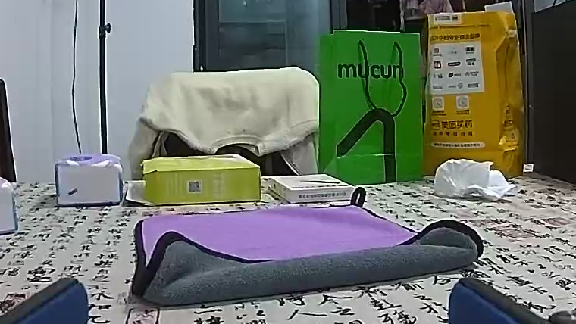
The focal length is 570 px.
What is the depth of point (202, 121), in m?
1.772
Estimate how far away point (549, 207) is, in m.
0.703
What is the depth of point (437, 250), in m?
0.456
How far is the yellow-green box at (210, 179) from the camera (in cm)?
82.8
